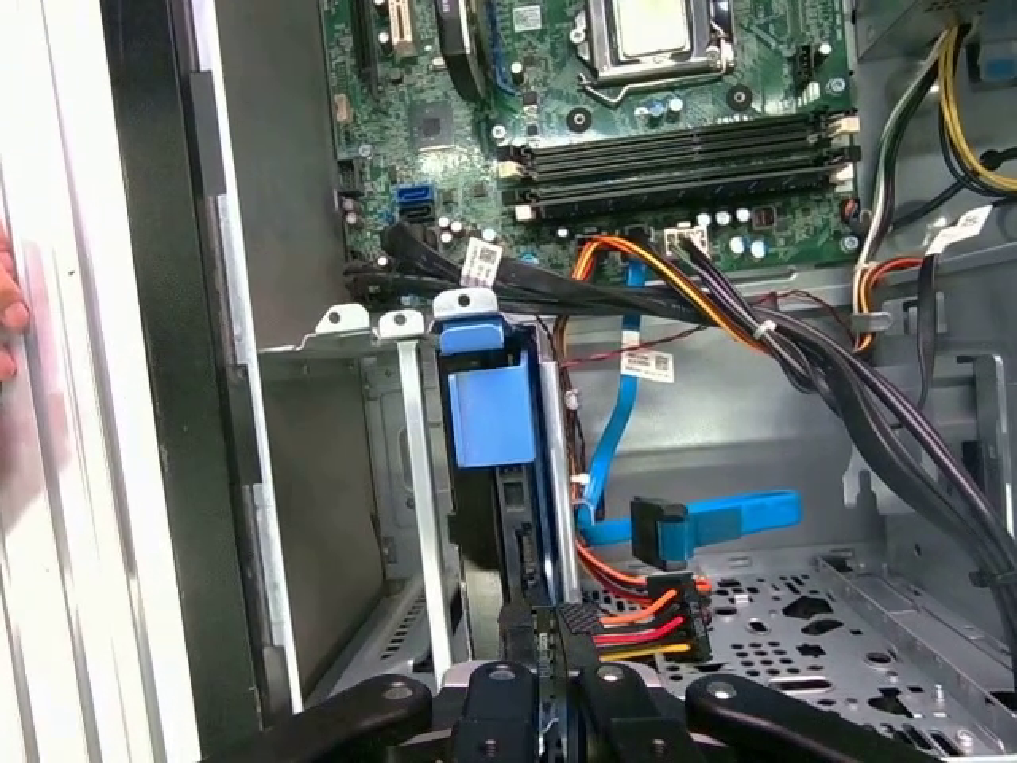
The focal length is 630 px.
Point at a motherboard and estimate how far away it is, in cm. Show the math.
Position in the image: (528, 127)
Edge pixels: (336, 135), (854, 135)
Span in the image = 854 - 336 = 518 px
Real span ≈ 24.2 cm
Distance from the camera = focal length · real span / span in the image = 630 · 24.2 / 518 = 29.4 cm
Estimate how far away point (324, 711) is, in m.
0.098
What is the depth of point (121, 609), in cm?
36.0
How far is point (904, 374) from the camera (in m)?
0.243
